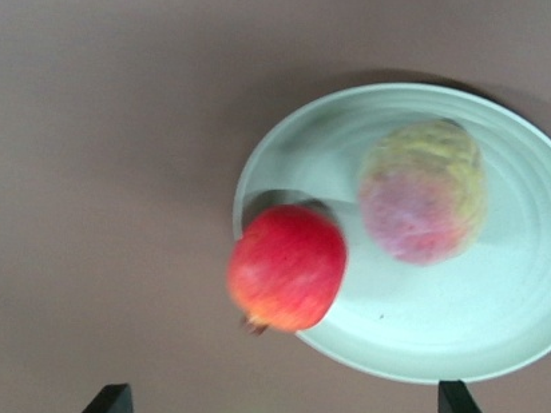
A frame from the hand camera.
Q: When you look at this photo, can you tell me which of the two, the pale green plate or the pink-and-yellow-green peach-like fruit located at column 421, row 183, is positioned farther away from the camera that took it?
A: The pale green plate is deeper.
Q: the pink-and-yellow-green peach-like fruit located at column 421, row 183 how wide
I need it in cm.
A: I'd put it at 6.7 cm.
Q: With the gripper opened to 15 cm, will the red fruit located at column 288, row 259 fit between the fingers?
A: yes
